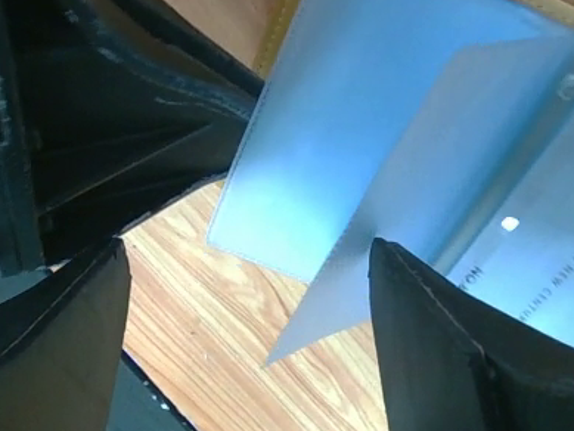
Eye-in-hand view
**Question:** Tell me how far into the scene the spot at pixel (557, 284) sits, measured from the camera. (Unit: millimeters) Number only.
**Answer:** 165

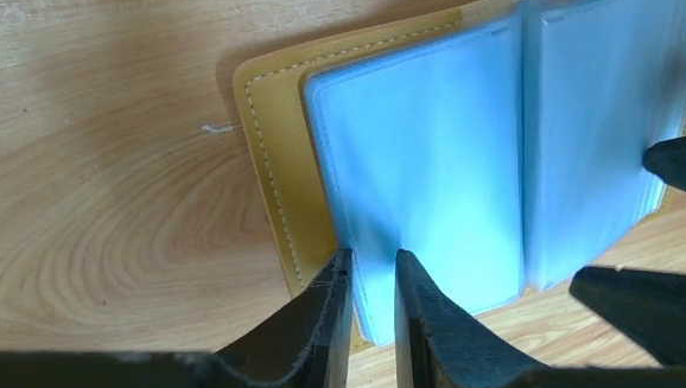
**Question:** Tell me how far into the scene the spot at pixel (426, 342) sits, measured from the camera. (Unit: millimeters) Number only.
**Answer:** 81

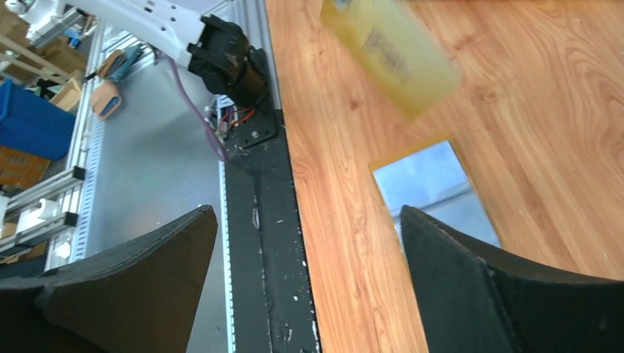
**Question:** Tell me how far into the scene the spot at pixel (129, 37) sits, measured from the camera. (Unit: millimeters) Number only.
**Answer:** 858

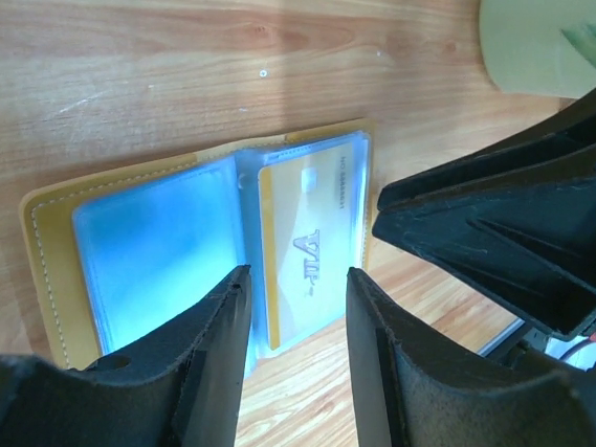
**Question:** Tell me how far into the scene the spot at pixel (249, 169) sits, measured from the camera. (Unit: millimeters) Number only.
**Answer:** 170

